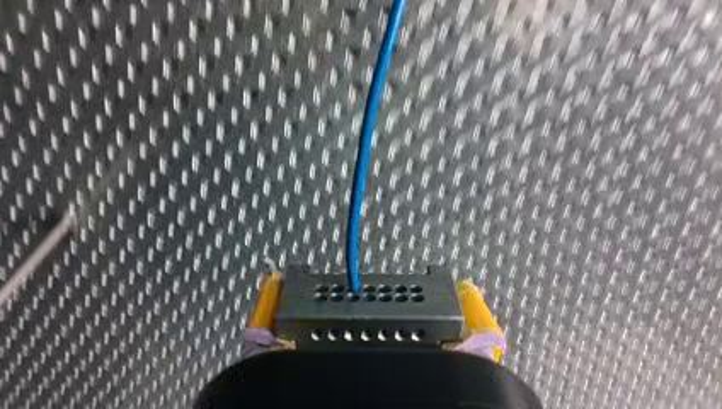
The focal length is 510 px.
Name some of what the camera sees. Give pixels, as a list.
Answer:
- blue cable (366,161)
- black connector (366,305)

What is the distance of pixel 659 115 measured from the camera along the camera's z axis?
0.29 m

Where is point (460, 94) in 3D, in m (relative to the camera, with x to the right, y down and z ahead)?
(0.055, -0.070, 0.288)

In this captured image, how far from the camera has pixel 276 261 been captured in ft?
1.18

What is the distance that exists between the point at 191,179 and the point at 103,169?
0.176 feet

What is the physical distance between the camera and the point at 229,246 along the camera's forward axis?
35.1 cm

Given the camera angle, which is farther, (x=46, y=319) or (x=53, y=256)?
(x=46, y=319)

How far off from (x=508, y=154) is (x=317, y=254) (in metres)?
0.14

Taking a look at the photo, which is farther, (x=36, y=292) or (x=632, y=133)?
(x=36, y=292)

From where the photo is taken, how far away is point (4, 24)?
0.27m

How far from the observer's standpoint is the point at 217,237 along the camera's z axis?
1.136 feet

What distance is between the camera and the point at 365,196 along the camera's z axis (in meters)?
0.33

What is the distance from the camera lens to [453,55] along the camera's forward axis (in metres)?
0.28

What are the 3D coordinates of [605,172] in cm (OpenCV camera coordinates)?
(14.8, -2.8, 31.5)

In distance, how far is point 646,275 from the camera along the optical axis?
36.1 cm

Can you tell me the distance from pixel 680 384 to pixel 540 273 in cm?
18.3

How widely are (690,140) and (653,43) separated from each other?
68 mm

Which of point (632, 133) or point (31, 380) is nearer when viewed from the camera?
point (632, 133)
